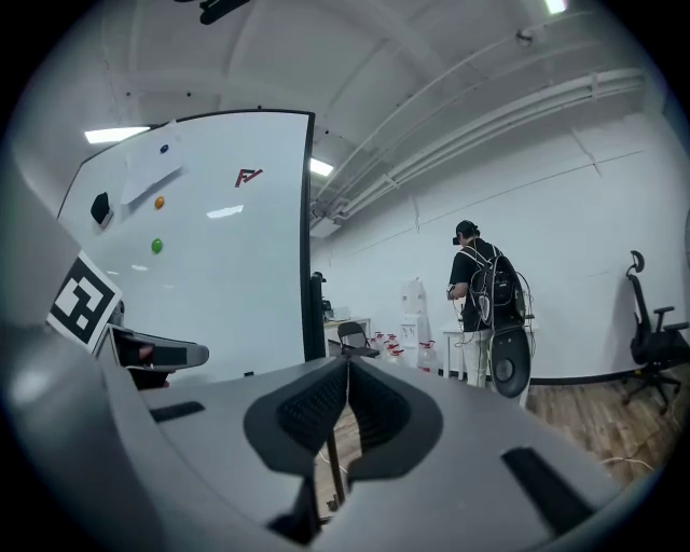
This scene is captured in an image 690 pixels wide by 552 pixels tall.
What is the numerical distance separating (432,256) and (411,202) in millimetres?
1043

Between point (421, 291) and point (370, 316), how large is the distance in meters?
1.162

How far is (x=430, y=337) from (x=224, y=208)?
2.615 m

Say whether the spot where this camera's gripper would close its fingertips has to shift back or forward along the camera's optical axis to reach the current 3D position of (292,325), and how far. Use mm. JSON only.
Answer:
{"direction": "forward", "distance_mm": 195}

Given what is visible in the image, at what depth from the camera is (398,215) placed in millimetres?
2782

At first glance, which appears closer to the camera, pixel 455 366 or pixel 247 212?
pixel 247 212

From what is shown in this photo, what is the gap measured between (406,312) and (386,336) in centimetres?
65.3

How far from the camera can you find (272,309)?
0.295 m

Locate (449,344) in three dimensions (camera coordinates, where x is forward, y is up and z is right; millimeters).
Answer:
(1495, -743, 1078)

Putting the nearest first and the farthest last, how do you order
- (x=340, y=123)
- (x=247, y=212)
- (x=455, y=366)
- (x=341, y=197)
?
(x=247, y=212) < (x=455, y=366) < (x=340, y=123) < (x=341, y=197)

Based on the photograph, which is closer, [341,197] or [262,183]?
[262,183]

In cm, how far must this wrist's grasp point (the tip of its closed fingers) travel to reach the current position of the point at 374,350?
240.8

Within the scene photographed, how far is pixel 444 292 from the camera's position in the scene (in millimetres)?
2071

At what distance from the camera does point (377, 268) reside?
307.2 cm

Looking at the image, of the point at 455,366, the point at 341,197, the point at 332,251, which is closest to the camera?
the point at 455,366

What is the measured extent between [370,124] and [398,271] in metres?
2.558

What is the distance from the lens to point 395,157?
244.7 centimetres

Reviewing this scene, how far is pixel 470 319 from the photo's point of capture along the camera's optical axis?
1.010 meters

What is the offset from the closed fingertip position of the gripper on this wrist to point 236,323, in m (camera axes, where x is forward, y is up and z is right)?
(0.162, -0.041, -0.205)

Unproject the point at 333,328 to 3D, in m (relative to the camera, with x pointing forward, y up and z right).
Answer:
(2.750, -0.934, -0.246)

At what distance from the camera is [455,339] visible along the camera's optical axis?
1.575m

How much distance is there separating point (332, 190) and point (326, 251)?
6.102 ft

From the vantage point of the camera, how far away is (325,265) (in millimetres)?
4614

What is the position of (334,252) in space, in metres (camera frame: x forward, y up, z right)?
(4.240, 0.577, -0.342)

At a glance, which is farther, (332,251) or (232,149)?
(332,251)

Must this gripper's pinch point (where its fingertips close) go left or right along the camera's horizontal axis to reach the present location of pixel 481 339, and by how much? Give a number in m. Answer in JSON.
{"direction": "right", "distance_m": 0.978}

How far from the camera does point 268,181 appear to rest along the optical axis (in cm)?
33.9
